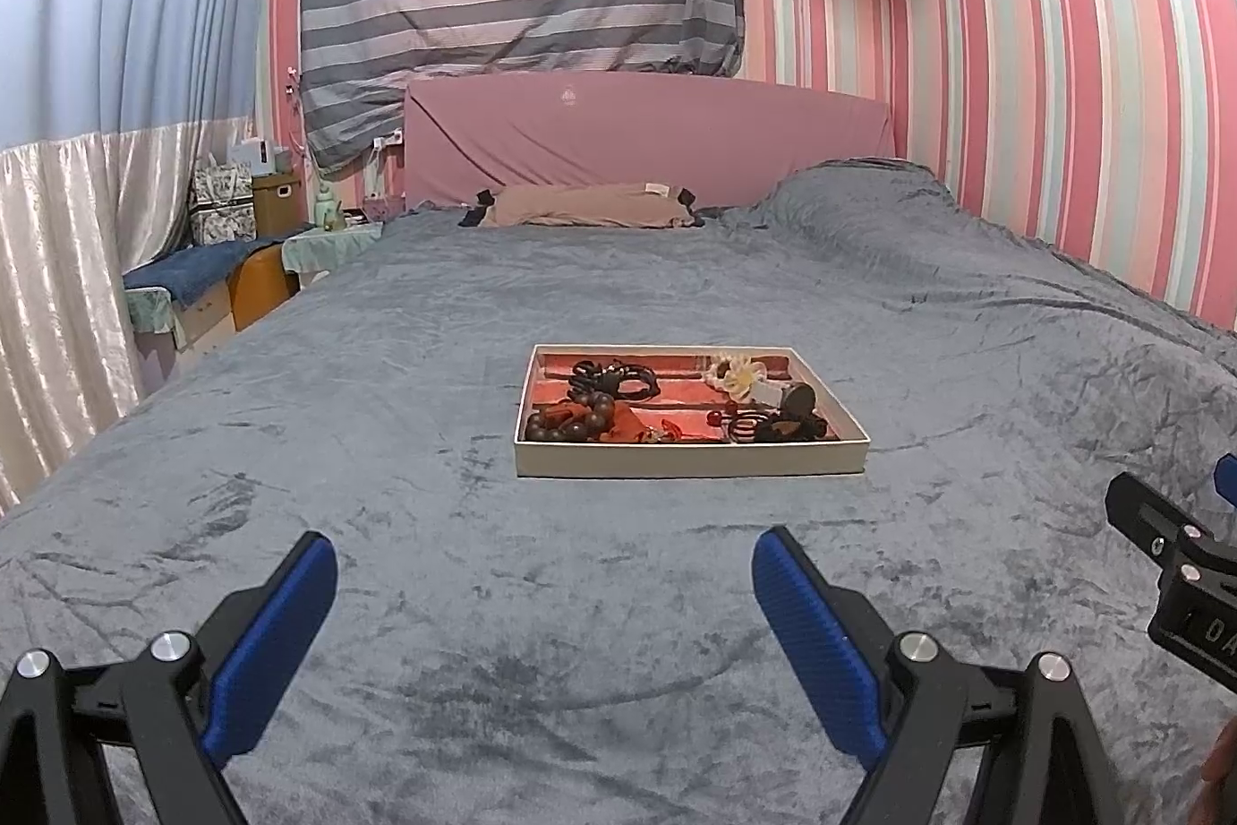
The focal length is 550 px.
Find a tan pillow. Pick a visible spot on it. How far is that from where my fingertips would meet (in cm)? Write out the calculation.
Where the fingertips would meet: pixel (541, 519), depth ≈ 13.1 cm
Tan pillow: pixel (621, 206), depth ≈ 182.0 cm
Forward = object depth - fingertip depth = 182.0 - 13.1 = 168.9 cm
Right of the fingertips ≈ 27.3 cm
Down from the fingertips ≈ -61.4 cm
Distance = √(forward² + right² + down²) = √(168.9² + 27.3² + (-61.4)²) = 181.8 cm
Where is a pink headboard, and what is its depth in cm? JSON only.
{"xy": [726, 141], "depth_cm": 187.7}
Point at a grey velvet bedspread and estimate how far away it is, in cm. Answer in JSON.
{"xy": [547, 727], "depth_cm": 25.3}
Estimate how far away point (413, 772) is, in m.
0.223
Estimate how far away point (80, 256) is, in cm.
112.5
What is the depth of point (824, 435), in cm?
51.6
